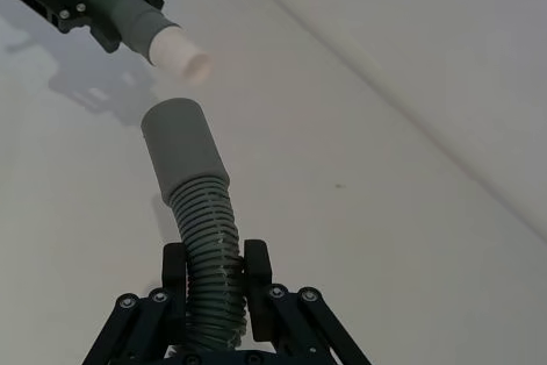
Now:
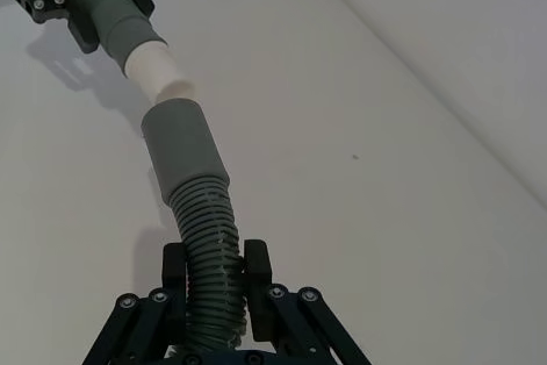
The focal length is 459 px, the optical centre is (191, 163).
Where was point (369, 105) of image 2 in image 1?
[350, 137]
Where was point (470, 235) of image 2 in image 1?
[452, 252]
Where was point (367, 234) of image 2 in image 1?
[354, 256]
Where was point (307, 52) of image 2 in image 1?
[289, 92]
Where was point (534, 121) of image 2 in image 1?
[504, 144]
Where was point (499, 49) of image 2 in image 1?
[465, 80]
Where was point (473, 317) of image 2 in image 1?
[459, 330]
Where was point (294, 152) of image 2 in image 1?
[282, 184]
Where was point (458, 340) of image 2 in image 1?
[446, 351]
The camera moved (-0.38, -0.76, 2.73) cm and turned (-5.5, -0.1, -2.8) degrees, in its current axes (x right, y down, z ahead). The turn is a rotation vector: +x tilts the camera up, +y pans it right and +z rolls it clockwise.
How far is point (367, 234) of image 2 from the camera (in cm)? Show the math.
In image 1: (354, 256)
Lens distortion: small
Without the rotation = (354, 256) rotated by (5.5, 0.1, 2.8) degrees = (349, 219)
Disparity in x = 349 − 367 = -18 px
Pixels from centre = 349 − 191 = 158 px
Depth = (focal length × move right − pixels from centre × move ahead) ÷ disparity = (459 × (-0.38) − 158 × 2.73) ÷ (-18) = (-174.42 − 431.34) ÷ (-18) = -605.76 ÷ (-18) = 33.7 cm
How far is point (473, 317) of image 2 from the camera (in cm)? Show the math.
In image 1: (459, 330)
Lens distortion: small
Without the rotation = (459, 330) rotated by (5.5, 0.1, 2.8) degrees = (445, 294)
Disparity in x = 445 − 473 = -28 px
Pixels from centre = 445 − 191 = 254 px
Depth = (focal length × move right − pixels from centre × move ahead) ÷ disparity = (459 × (-0.38) − 254 × 2.73) ÷ (-28) = (-174.42 − 693.42) ÷ (-28) = -867.84 ÷ (-28) = 31.0 cm
